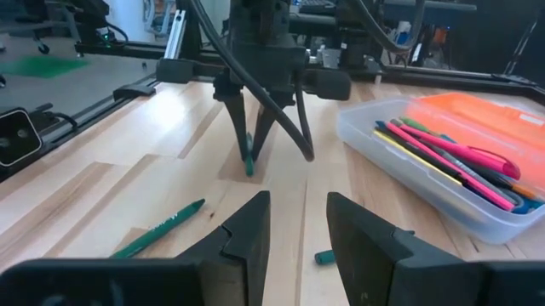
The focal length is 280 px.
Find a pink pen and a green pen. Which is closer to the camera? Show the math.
Pink pen: at (498, 164), depth ≈ 26.6 cm
Green pen: at (157, 232), depth ≈ 20.8 cm
Depths: 20.8 < 26.6
Closer to the camera: green pen
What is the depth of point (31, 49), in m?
3.463
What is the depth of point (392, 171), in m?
0.285
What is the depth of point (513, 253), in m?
0.217
